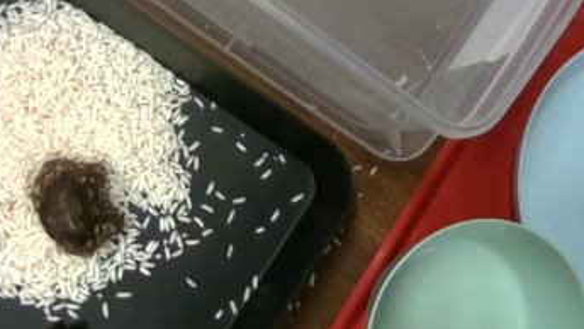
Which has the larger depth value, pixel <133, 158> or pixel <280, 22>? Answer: Pixel <133, 158>
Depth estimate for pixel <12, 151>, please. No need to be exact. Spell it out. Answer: Eleven inches
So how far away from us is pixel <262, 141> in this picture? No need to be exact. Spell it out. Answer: Eleven inches
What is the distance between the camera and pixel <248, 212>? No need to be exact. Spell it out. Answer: Eleven inches
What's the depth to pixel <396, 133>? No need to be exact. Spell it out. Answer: Twelve inches
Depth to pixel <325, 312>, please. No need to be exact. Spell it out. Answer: Twelve inches
